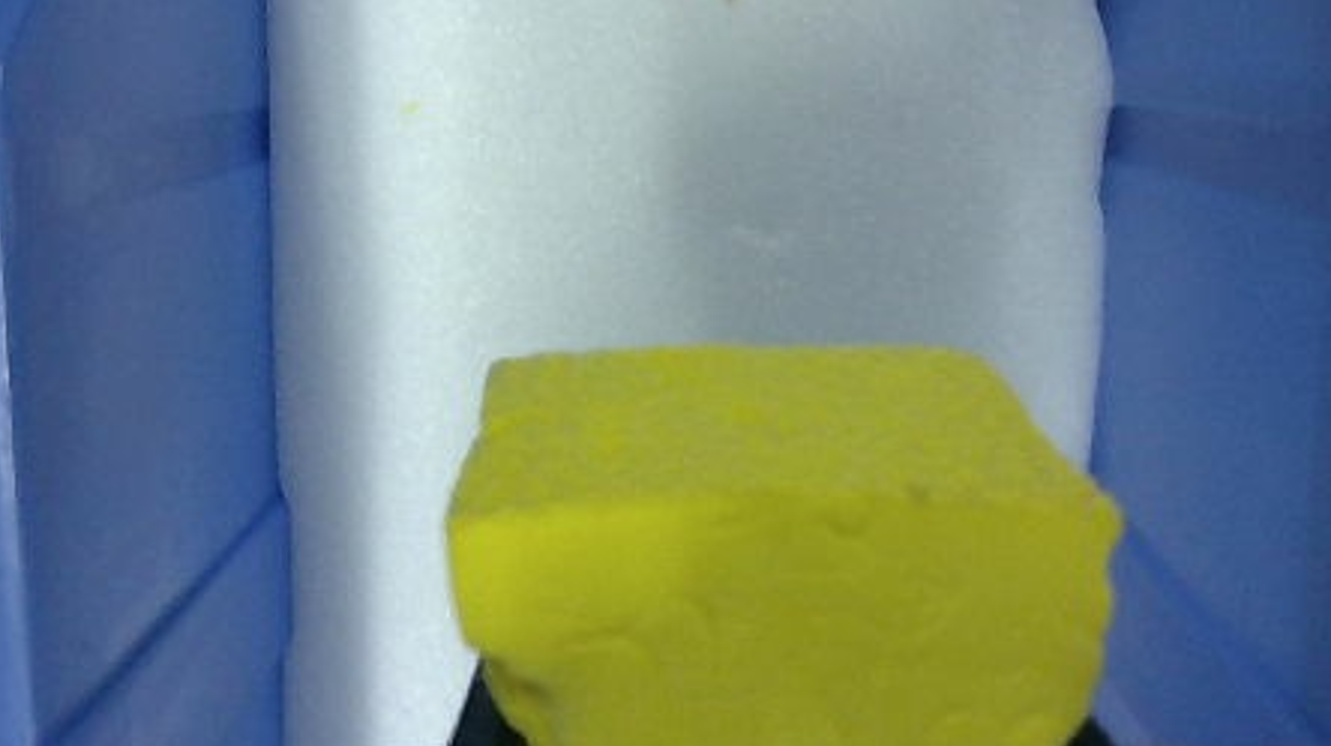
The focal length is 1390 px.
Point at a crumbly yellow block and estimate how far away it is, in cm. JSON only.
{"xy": [786, 591], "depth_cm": 12.3}
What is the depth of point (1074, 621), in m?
0.123
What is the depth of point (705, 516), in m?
0.122
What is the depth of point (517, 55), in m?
0.293
